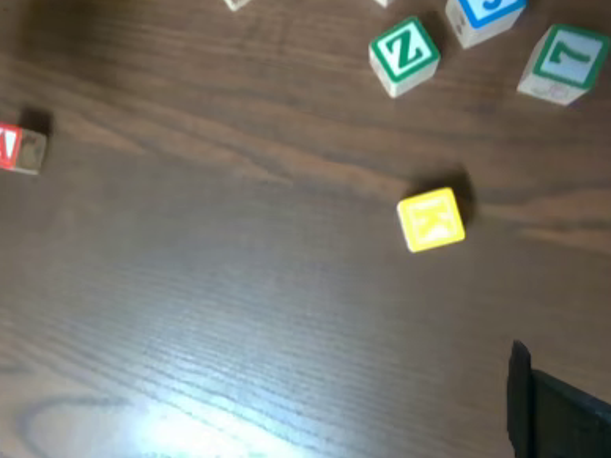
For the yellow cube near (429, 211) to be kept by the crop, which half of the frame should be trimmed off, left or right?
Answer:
left
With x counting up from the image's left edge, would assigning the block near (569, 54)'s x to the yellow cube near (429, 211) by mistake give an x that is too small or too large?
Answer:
too large
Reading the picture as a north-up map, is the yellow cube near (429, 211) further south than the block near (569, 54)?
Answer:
yes
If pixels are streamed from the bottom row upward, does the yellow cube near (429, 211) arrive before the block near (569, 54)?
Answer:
yes
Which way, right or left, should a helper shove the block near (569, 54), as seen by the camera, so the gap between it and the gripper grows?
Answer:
right
